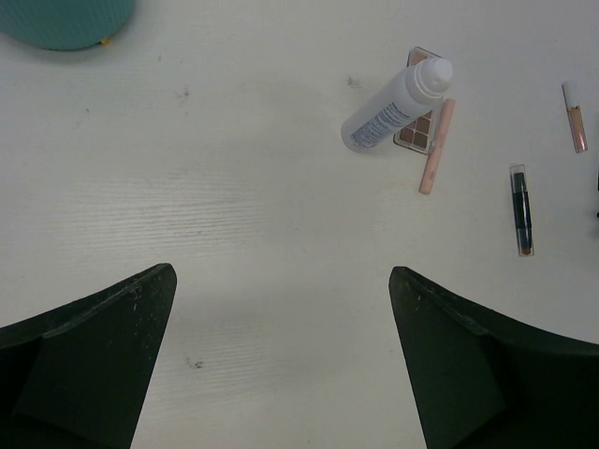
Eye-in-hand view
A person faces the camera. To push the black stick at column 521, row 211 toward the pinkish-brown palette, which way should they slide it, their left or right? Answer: Right
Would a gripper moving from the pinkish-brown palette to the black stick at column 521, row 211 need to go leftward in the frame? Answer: No
